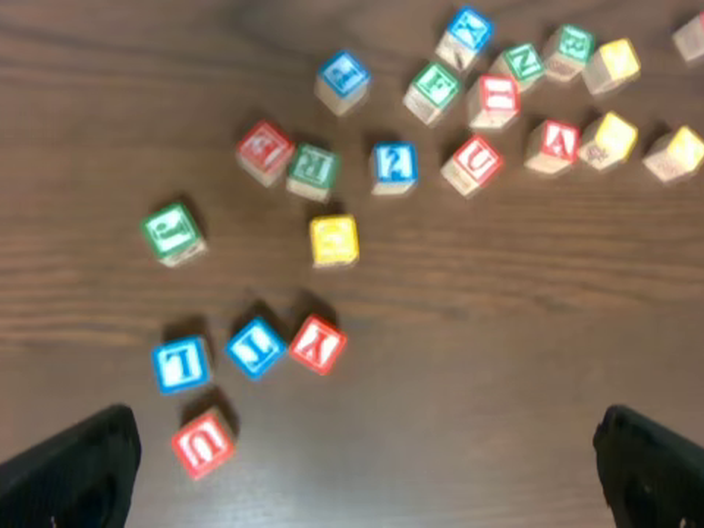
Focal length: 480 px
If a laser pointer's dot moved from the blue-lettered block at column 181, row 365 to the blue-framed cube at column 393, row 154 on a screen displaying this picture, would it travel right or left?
Right
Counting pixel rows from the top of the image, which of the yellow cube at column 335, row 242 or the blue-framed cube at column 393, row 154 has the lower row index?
The blue-framed cube
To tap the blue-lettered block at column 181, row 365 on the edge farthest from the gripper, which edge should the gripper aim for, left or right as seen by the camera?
Left
